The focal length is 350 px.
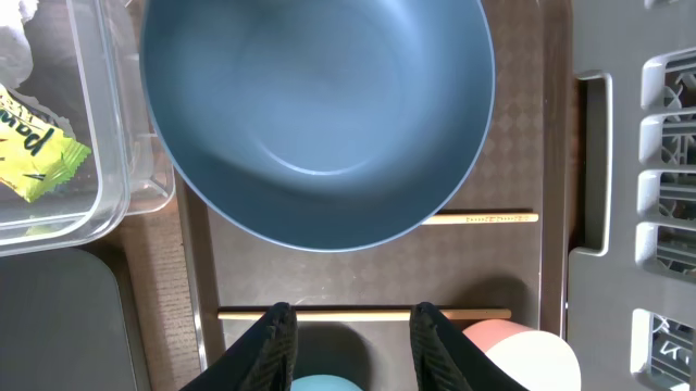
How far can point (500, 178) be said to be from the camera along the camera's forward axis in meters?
0.296

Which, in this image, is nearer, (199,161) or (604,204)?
(199,161)

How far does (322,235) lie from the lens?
0.709 ft

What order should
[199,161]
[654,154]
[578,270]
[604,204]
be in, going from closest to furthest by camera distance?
[199,161] → [654,154] → [604,204] → [578,270]

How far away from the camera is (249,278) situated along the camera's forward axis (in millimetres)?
245

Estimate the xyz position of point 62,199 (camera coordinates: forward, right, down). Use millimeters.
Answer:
(203, -168, 2)

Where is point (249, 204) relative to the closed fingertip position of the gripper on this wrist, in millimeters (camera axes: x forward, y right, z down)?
(115, -59, -29)

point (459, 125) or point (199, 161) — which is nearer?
point (199, 161)

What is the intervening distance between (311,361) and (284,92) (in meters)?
0.196

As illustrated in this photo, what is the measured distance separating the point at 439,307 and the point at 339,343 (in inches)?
3.46

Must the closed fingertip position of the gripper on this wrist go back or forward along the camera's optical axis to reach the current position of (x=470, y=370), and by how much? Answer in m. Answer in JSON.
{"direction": "back", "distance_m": 0.036}

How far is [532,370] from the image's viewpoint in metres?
0.269

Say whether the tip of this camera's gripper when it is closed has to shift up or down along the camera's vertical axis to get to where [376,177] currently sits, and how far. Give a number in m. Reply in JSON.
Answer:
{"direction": "up", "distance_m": 0.047}

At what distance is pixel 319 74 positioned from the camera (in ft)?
0.790

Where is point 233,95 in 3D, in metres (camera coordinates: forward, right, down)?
(0.225, -0.075, -0.065)

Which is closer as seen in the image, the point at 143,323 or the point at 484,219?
the point at 143,323

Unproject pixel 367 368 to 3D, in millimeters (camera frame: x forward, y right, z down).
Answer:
(279, 13, 137)

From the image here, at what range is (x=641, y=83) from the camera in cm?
25.7

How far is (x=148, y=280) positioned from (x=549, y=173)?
325 millimetres

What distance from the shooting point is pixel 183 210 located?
0.749 ft

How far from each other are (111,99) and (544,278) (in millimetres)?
363

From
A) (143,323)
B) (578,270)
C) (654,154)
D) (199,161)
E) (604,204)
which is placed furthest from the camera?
(578,270)

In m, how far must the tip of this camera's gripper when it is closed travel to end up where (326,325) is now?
0.183

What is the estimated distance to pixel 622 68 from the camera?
0.873 feet

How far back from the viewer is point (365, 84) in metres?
0.251

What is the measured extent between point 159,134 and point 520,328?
0.922 feet

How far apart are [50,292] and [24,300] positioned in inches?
0.53
